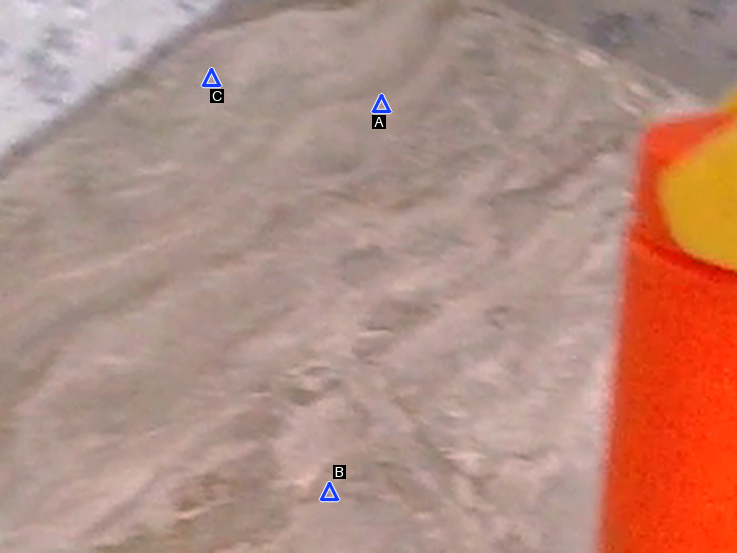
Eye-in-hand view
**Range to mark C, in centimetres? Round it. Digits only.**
63

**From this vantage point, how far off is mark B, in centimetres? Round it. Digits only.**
45

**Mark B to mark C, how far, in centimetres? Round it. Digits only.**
29

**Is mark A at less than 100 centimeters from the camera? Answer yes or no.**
Yes

